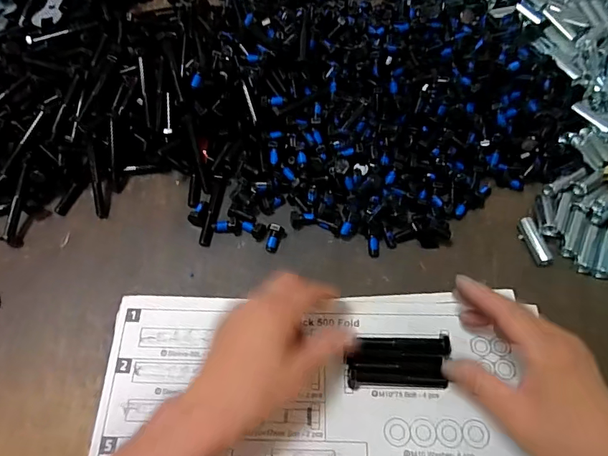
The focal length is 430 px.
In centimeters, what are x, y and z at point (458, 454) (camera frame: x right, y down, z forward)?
(11.9, 17.4, 33.6)

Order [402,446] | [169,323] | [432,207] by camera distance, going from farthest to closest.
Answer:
[432,207] > [169,323] > [402,446]

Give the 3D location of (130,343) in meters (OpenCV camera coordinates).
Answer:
(-0.149, 0.099, 0.369)

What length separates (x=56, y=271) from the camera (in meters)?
0.42

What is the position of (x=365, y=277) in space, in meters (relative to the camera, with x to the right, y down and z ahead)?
(0.059, 0.048, 0.421)

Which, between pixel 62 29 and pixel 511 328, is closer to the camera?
pixel 511 328

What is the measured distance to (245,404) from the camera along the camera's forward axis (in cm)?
27.9

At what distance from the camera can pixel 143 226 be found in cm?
44.8

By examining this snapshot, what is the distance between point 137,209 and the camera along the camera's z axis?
18.02 inches

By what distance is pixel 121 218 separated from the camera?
17.87 inches

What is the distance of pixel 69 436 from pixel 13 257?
0.618 feet

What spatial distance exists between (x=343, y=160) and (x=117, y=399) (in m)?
0.30

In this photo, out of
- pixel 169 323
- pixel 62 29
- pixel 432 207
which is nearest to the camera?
pixel 169 323

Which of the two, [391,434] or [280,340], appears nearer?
[280,340]

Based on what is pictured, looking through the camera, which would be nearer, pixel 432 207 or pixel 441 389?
pixel 441 389

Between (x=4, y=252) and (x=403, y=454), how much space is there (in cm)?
41.8

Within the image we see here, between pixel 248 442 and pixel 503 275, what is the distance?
28.2cm

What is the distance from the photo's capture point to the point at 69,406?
36.8cm

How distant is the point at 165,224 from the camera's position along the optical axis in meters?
0.45

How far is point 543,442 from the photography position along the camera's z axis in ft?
0.93

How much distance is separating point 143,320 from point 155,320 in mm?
11

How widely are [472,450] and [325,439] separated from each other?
0.11m

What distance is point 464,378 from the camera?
31.0cm
